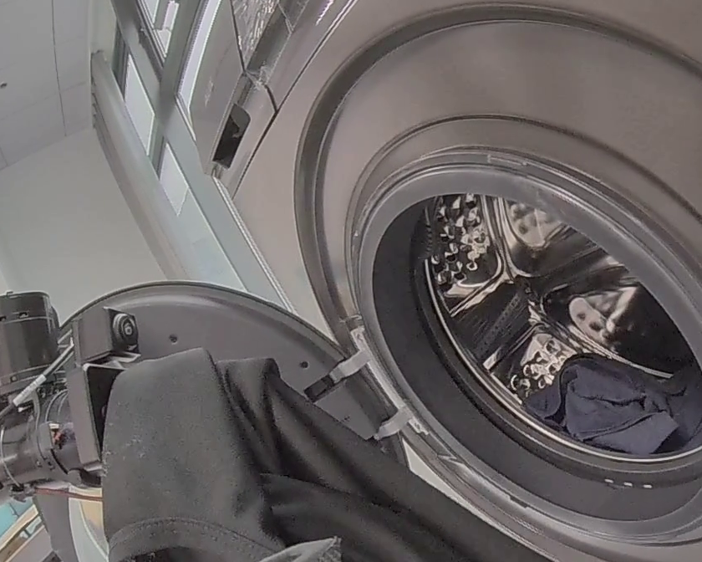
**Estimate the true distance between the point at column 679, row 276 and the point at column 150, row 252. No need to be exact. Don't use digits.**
Four hundred sixteen centimetres

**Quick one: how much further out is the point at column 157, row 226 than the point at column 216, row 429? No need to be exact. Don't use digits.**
Three hundred thirty-nine centimetres

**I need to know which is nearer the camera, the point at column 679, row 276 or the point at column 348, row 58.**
The point at column 679, row 276

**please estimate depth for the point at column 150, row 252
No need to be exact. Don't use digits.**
Three hundred eighty-six centimetres

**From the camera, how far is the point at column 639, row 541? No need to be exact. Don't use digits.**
Twenty-four centimetres

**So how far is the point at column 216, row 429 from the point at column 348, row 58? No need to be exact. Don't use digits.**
Twenty centimetres

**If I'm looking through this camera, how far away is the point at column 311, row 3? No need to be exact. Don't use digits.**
Twenty-four centimetres

